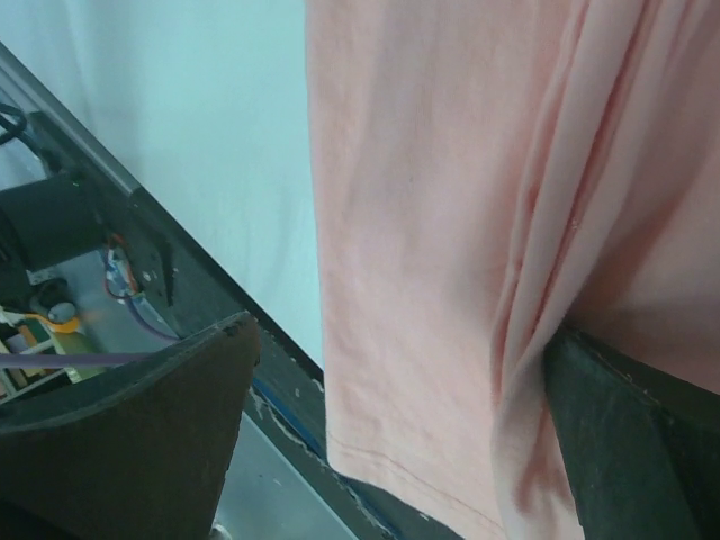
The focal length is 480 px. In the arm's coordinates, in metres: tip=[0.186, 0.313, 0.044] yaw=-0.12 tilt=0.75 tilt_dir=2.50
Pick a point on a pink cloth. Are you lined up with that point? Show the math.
Pink cloth: at (614, 162)
Going straight down, the gripper lands at: (448, 290)
Error right in the picture ≈ 0.049 m
Error up in the picture ≈ 0.055 m
Picture right, in the arm's axes = (cos(yaw), sin(yaw)) = (cos(-0.12), sin(-0.12)) = (0.993, -0.120)
Picture up, in the arm's axes = (-sin(yaw), cos(yaw)) = (0.120, 0.993)
Move = error right * picture right + error up * picture up = 0.049 * (0.993, -0.120) + 0.055 * (0.120, 0.993) = (0.055, 0.049) m
Goal = tip + move = (0.186, 0.313) + (0.055, 0.049) = (0.241, 0.362) m
Distance to move = sqrt(0.055^2 + 0.049^2) = 0.074 m
Lined up (within 0.02 m)? 0.074 >= 0.02, so no
